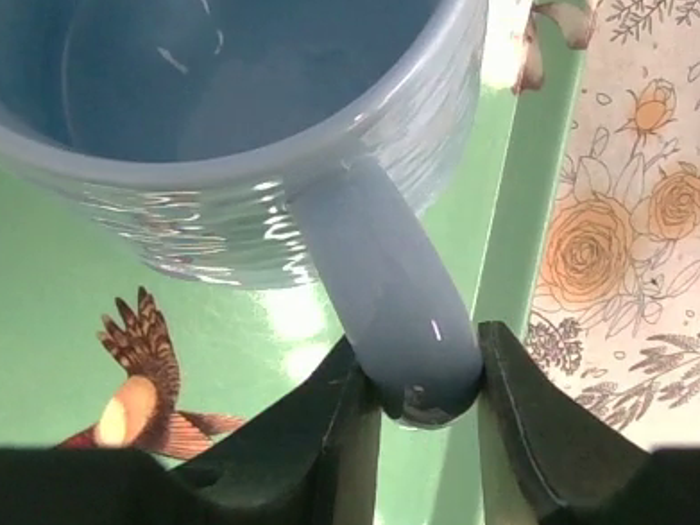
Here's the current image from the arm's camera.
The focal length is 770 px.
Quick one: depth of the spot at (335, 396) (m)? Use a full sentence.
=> From where the picture was taken, the spot at (335, 396) is about 0.103 metres away.
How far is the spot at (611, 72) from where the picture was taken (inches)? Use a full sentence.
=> In this image, the depth of the spot at (611, 72) is roughly 9.8 inches.
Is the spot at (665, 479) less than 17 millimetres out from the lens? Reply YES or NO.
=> NO
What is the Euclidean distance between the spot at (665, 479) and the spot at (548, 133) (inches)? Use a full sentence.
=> Taking depth into account, the spot at (665, 479) and the spot at (548, 133) are 8.1 inches apart.
